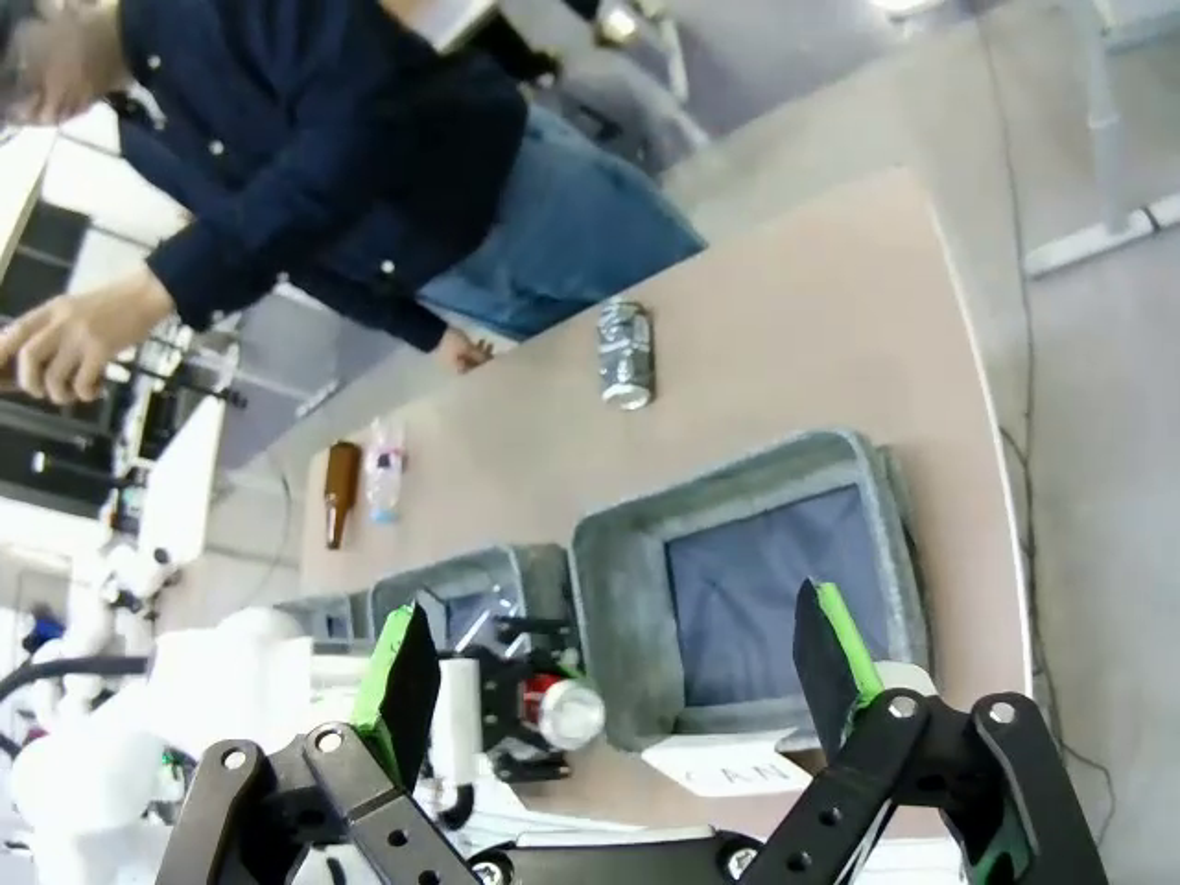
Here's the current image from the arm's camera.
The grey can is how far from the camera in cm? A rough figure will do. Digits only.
71
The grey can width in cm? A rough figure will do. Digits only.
6
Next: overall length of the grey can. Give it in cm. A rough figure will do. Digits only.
12
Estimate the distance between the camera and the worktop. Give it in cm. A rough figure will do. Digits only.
60
